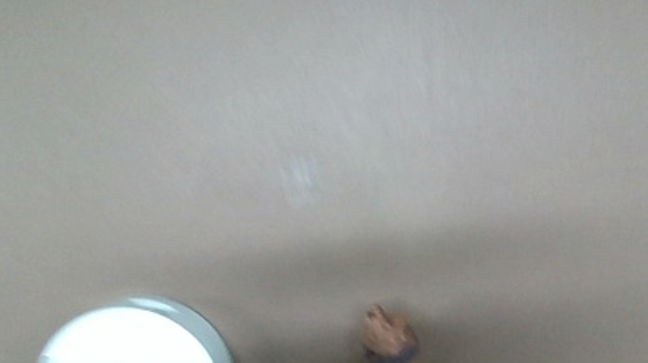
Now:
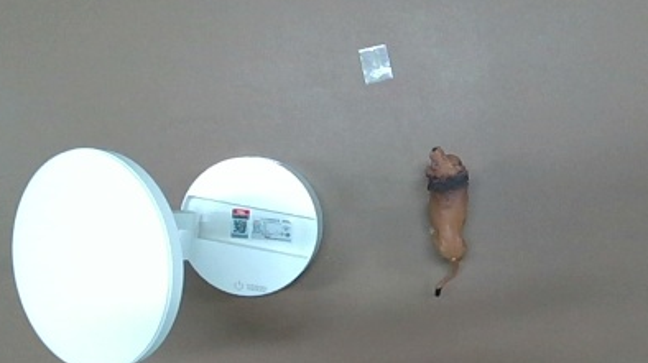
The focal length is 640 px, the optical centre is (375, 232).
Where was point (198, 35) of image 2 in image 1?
[65, 137]
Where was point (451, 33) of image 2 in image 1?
[398, 140]
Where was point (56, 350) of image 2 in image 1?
out of view
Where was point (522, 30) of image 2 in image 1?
[489, 137]
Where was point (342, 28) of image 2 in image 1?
[256, 132]
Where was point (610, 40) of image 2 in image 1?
[602, 151]
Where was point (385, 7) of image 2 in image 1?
[312, 105]
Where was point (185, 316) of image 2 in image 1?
out of view
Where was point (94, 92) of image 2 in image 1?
out of view
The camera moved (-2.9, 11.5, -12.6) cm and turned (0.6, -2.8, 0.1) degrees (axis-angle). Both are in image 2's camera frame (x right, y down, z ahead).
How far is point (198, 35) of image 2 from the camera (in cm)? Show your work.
In image 1: (65, 137)
Lens distortion: small
With the camera's turn undone = (65, 137) rotated by (-0.6, 2.8, -0.1) degrees = (103, 146)
Disparity in y = 146 - 35 = 111 px
Pixels from centre = 146 - 232 = -86 px
Depth = (focal length · move down - pixels from centre · move ahead) / disparity = (640 · 11.5 - (-86) · (-12.6)) / 111 = (7360 - 1083.6) / 111 = 6276.4 / 111 = 56.5 cm
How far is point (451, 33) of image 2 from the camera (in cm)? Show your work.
In image 1: (398, 140)
Lens distortion: small
With the camera's turn undone = (398, 140) rotated by (-0.6, 2.8, -0.1) degrees = (429, 147)
Disparity in y = 147 - 33 = 114 px
Pixels from centre = 147 - 232 = -85 px
Depth = (focal length · move down - pixels from centre · move ahead) / disparity = (640 · 11.5 - (-85) · (-12.6)) / 114 = (7360 - 1071) / 114 = 6289 / 114 = 55.2 cm
